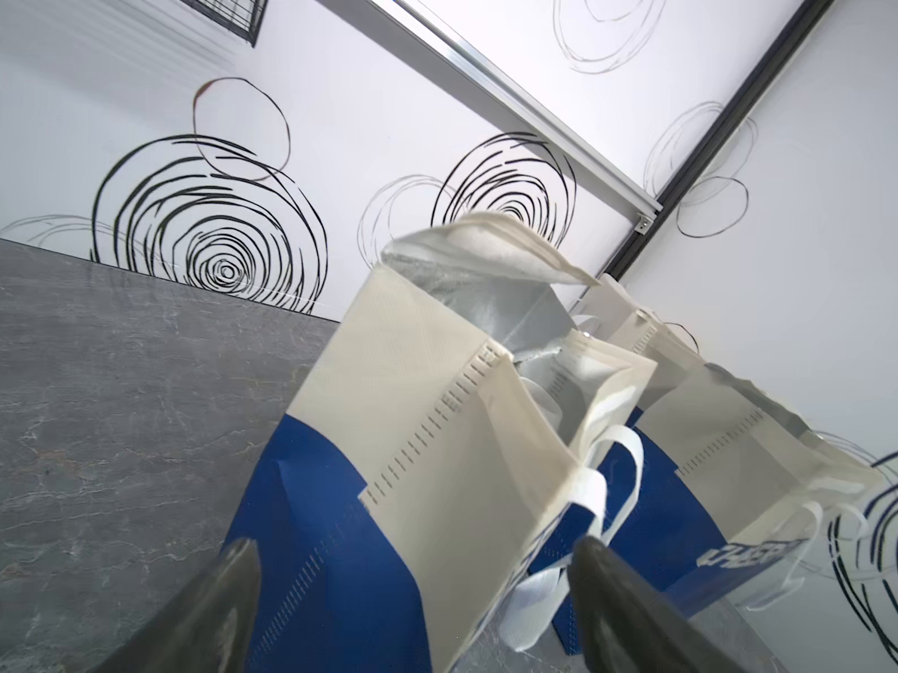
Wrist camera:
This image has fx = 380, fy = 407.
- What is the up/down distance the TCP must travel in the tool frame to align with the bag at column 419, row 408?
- 0.5 centimeters up
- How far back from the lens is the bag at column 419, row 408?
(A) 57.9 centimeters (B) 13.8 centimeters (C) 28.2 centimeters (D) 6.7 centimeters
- (B)
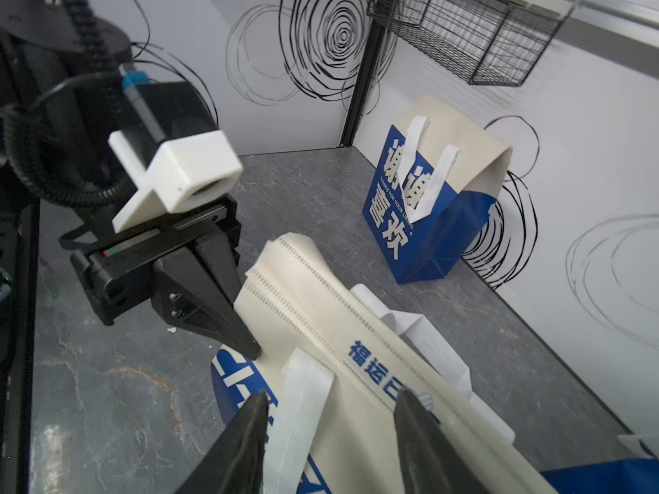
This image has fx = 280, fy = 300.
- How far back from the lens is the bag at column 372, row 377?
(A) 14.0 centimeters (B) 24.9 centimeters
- (A)
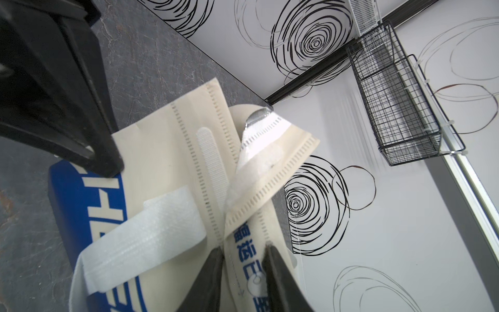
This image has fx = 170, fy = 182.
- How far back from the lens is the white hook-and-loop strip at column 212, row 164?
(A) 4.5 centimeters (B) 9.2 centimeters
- (B)
